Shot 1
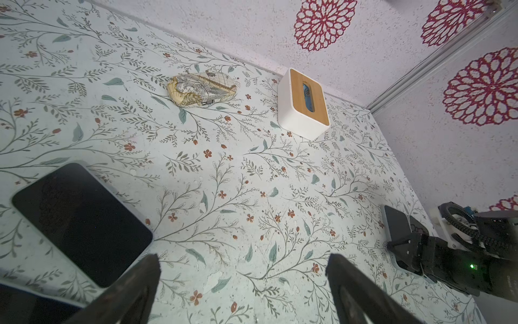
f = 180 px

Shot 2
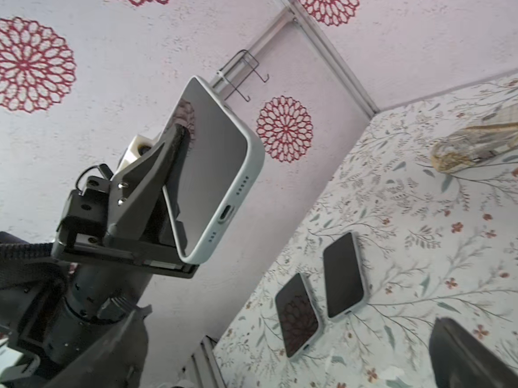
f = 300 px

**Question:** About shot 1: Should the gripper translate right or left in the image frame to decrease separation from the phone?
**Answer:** left

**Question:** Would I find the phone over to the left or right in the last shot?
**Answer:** right

